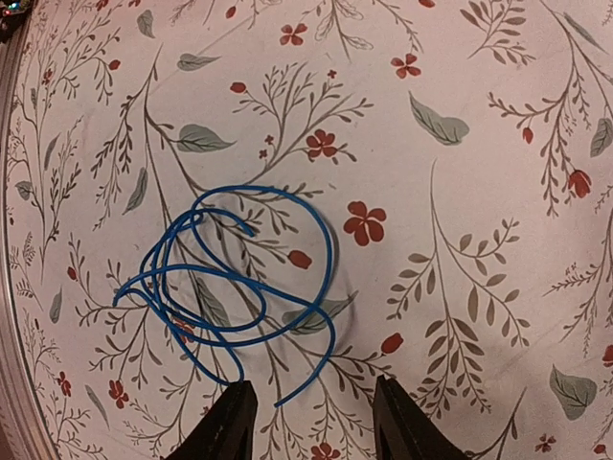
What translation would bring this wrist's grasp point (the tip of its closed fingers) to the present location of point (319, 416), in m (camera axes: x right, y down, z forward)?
(0.004, 0.028, 0.030)

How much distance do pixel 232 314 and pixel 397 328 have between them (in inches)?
2.71

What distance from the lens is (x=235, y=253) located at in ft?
0.45

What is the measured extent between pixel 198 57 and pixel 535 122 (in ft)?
0.53

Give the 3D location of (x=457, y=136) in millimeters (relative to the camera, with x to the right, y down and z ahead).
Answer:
(58, -36, 115)

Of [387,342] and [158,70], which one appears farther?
[158,70]

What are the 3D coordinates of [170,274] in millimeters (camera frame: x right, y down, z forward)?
(-64, 22, 144)

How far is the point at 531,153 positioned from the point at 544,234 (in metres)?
0.03

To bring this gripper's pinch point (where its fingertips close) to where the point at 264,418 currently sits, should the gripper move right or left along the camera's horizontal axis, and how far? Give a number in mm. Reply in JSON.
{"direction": "left", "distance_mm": 21}

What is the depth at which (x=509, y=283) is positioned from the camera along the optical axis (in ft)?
0.35

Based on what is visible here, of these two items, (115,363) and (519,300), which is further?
(115,363)

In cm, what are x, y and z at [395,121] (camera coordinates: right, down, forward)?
(3.4, -4.2, 12.1)

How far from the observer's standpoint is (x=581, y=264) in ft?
0.33

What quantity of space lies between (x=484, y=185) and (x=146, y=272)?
15.4 centimetres

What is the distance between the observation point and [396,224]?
0.393ft

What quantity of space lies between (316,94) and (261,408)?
0.456 feet

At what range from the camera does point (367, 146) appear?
0.12 m

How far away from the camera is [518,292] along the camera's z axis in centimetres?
10.6

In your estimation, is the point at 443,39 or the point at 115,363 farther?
the point at 115,363

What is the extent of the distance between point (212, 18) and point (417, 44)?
0.11 metres

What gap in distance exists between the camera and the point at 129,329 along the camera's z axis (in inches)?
5.90

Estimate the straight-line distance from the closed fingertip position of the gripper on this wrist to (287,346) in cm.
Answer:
3.6

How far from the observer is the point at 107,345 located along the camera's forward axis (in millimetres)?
154

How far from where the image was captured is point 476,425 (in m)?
0.11

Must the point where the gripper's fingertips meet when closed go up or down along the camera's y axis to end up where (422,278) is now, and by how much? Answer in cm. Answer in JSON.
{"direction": "up", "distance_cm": 3.3}
